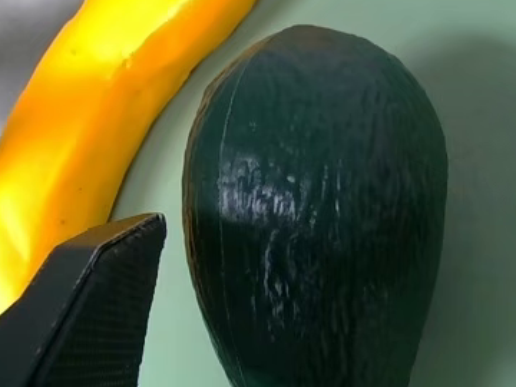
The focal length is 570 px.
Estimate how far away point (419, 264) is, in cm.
9.8
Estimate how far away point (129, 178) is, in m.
0.18
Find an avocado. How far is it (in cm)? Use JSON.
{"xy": [314, 240], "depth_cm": 8.8}
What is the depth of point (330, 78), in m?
0.10
